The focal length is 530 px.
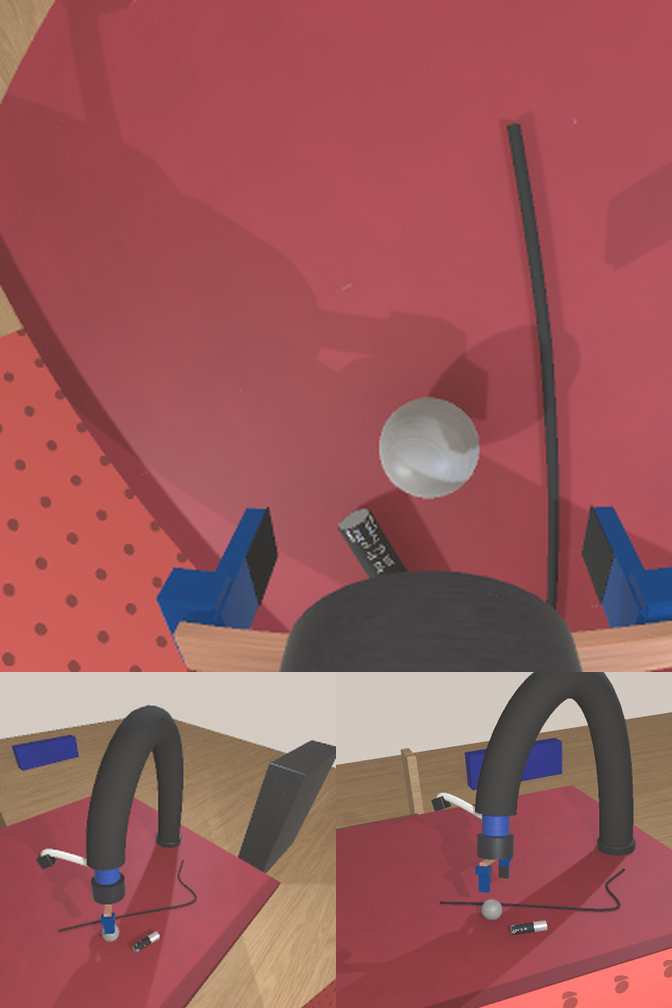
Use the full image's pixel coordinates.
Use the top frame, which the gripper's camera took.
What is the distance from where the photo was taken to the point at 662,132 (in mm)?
151

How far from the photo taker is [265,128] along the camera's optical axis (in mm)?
217

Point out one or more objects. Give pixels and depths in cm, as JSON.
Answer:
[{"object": "battery", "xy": [370, 544], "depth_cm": 23.6}, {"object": "ball", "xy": [429, 449], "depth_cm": 18.4}]

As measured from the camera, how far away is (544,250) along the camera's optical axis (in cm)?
18.2

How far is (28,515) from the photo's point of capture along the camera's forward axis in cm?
50.0

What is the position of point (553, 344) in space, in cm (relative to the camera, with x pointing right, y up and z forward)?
(8.3, -0.3, 19.0)

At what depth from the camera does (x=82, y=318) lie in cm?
30.3

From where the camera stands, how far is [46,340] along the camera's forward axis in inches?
12.93

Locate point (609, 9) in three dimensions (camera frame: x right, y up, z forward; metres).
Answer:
(0.091, 0.120, 0.146)

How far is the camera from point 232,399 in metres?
0.266

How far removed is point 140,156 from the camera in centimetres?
25.1
